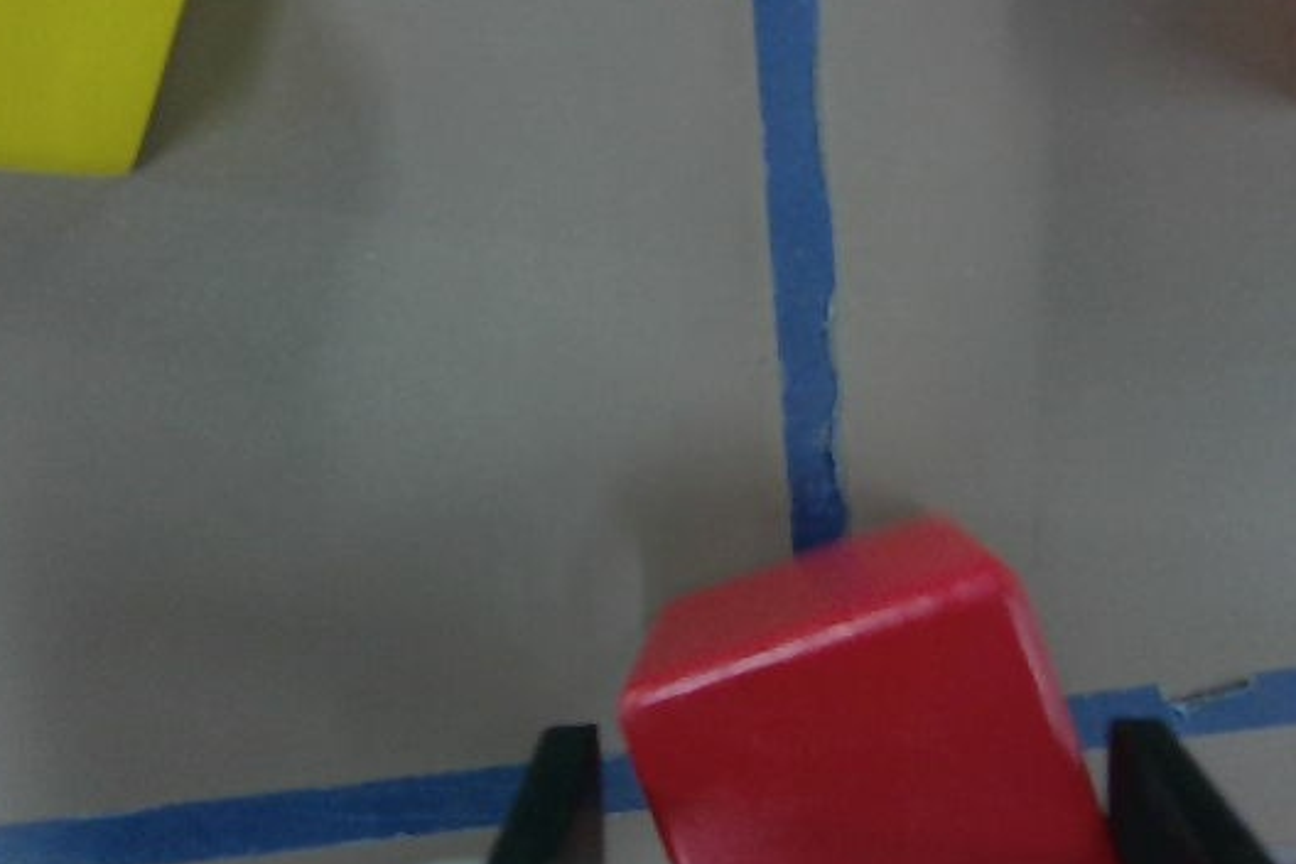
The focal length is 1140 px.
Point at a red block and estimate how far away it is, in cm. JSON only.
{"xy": [860, 764], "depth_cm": 13.2}
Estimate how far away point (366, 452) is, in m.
0.173
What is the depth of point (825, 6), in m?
0.171
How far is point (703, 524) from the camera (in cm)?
17.9
